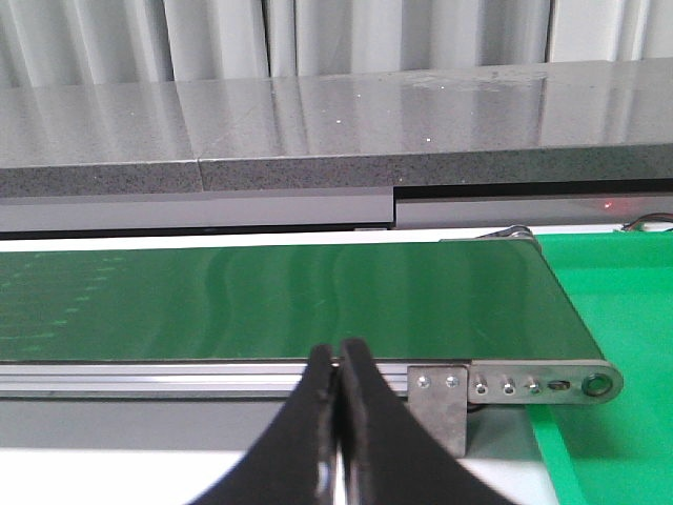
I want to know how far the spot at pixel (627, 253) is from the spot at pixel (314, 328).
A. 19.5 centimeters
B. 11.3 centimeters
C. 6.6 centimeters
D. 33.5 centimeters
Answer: D. 33.5 centimeters
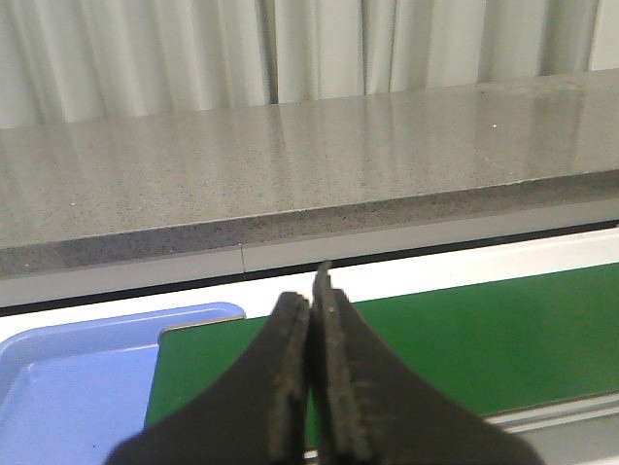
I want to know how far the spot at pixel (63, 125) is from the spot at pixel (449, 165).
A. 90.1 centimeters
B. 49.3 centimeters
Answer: A. 90.1 centimeters
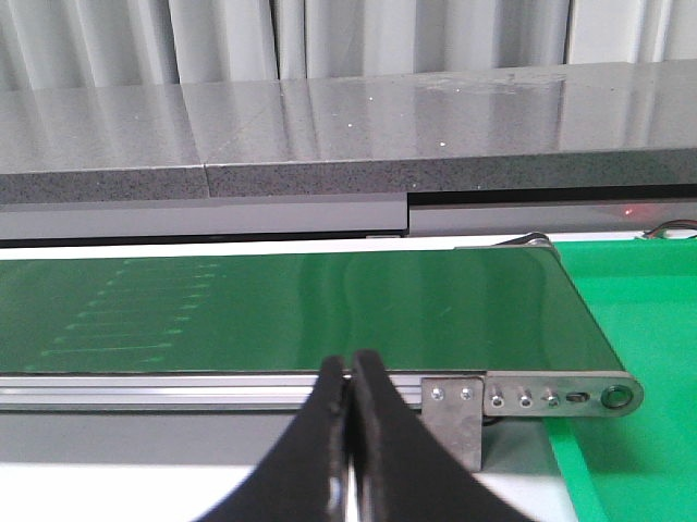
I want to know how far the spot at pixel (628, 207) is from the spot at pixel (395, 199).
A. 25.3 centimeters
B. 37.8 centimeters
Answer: A. 25.3 centimeters
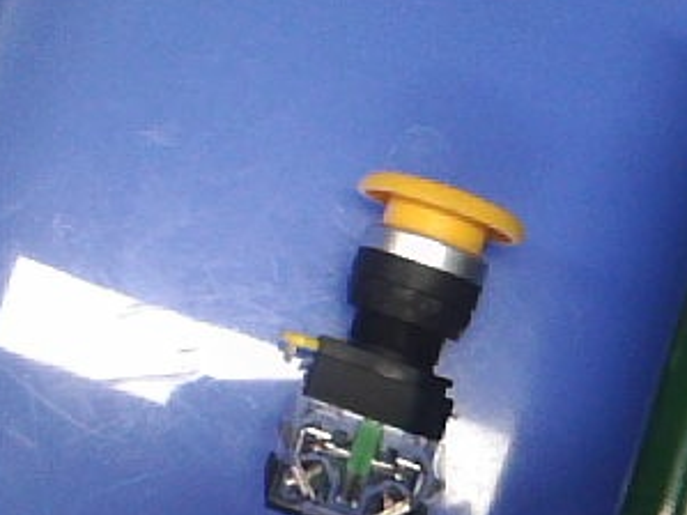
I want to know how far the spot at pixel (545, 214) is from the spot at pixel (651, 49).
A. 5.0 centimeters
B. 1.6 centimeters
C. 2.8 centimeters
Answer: A. 5.0 centimeters
